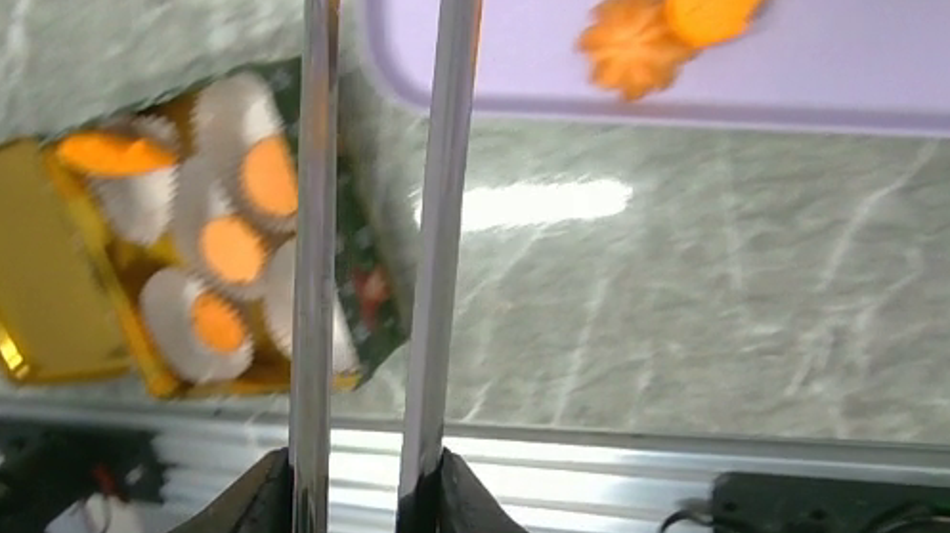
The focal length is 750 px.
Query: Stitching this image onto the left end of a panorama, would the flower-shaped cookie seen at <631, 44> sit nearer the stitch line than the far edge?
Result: Yes.
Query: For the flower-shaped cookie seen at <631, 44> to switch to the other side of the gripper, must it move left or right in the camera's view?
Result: Left.
